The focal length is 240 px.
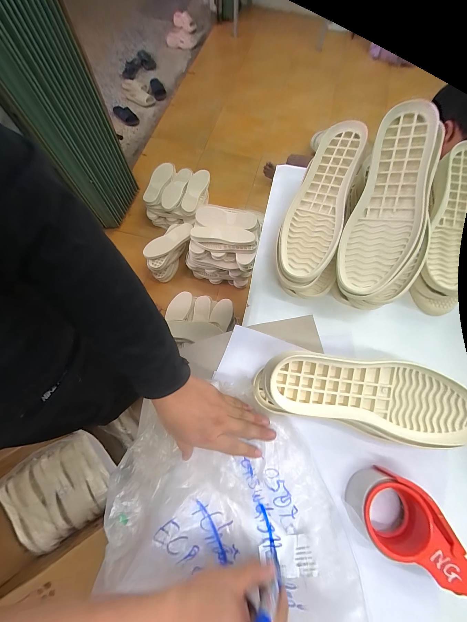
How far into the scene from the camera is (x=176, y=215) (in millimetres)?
1241

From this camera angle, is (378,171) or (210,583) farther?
(378,171)

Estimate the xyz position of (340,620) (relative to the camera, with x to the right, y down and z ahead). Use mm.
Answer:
(115, 334, 257)

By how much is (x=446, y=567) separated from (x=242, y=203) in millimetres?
1562

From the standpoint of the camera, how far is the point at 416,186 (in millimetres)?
355

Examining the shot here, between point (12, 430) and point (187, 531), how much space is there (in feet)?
0.897

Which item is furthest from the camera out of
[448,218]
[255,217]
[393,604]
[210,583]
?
[255,217]

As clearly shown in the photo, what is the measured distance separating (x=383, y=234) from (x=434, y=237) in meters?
0.132

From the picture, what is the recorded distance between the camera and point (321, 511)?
333 millimetres

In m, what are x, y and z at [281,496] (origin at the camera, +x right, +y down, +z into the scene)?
(0.069, 0.264, 0.339)

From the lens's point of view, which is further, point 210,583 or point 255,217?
point 255,217

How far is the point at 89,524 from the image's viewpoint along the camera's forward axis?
0.843 meters

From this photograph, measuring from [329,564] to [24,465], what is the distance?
3.609 ft

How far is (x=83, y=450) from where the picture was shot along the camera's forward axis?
0.911 meters

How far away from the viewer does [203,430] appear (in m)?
0.318

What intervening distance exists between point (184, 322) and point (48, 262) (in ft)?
2.699

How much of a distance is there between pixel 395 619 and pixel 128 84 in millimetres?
2289

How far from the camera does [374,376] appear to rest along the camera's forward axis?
329 mm

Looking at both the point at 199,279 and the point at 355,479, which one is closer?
the point at 355,479

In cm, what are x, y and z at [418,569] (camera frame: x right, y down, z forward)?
(24.9, 34.8, 32.2)

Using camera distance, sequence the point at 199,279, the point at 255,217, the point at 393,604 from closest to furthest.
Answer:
the point at 393,604, the point at 255,217, the point at 199,279

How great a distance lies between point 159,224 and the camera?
1.311 m

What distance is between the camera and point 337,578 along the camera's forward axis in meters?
0.286
